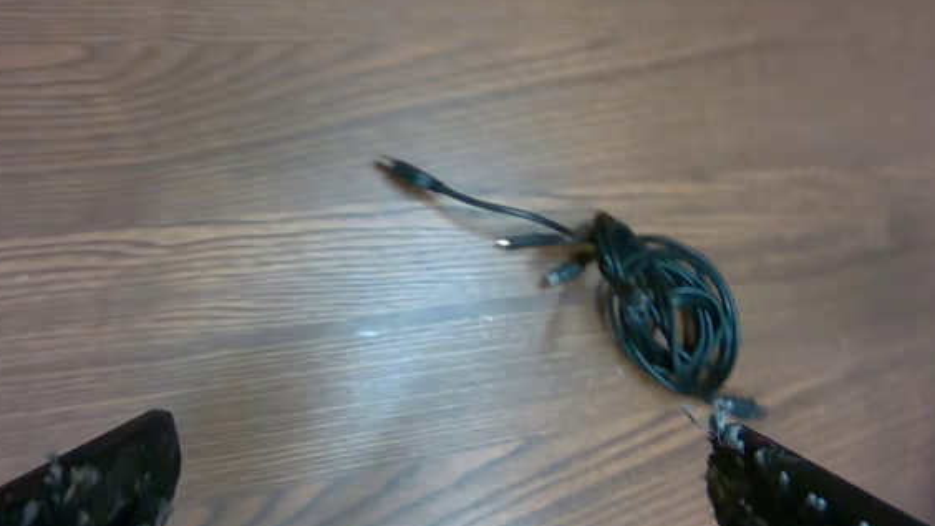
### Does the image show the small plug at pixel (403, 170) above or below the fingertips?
above

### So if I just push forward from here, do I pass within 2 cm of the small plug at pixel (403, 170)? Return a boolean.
false

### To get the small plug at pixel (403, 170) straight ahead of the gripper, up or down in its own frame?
down

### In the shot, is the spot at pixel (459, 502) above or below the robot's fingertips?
below

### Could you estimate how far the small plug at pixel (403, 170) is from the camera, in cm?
approximately 35.0 cm

